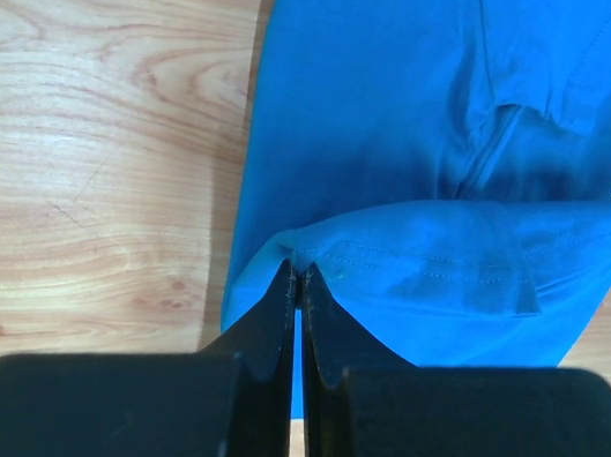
The camera depth at the point at (x=181, y=29) is 16 cm.
Going straight from the point at (x=468, y=328) to the point at (x=200, y=159) covers 16 cm.
The straight-line distance between the point at (x=260, y=156) and the point at (x=521, y=9) is 13 cm.
The distance of the point at (x=65, y=345) from the point at (x=181, y=29) is about 15 cm.
Measured from the camera, the point at (x=441, y=164) is 21 cm away.
From the viewpoint of this photo, the point at (x=468, y=328) is 23 cm away.
In camera coordinates, the point at (x=200, y=159) has a depth of 18 cm.
In this image, the depth of the point at (x=65, y=345) is roughly 21 cm.
